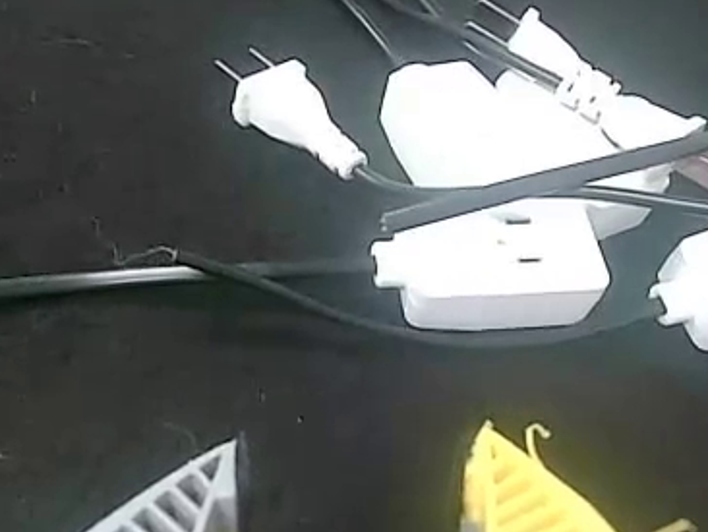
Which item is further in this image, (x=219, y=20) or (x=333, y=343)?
(x=219, y=20)

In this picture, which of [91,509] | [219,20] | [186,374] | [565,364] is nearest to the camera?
[91,509]

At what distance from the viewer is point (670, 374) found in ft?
0.74

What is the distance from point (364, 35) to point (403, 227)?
0.10 m

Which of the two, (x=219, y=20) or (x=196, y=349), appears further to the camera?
(x=219, y=20)

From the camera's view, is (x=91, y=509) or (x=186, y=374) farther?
(x=186, y=374)

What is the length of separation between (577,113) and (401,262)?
7.3cm

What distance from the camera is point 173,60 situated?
0.26 m

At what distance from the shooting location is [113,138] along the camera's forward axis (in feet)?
0.77

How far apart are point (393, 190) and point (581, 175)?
0.170 feet

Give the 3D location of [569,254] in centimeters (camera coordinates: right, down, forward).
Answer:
(5.3, -0.3, 21.7)

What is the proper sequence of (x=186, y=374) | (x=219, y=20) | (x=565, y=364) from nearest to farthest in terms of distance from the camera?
1. (x=186, y=374)
2. (x=565, y=364)
3. (x=219, y=20)

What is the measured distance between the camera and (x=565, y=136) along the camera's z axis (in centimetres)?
24.0

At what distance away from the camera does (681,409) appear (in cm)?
22.1

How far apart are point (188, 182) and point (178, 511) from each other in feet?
0.45

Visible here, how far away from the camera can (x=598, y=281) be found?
0.707ft

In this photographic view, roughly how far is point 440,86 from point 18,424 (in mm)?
142

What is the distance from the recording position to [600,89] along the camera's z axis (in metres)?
0.24

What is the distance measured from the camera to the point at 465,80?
25.1 cm

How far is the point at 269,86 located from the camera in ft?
0.79

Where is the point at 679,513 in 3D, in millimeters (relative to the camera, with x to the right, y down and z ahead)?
(76, 58, 204)

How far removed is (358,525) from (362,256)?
0.228ft

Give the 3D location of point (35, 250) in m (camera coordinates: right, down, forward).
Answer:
(-0.076, -0.004, 0.211)
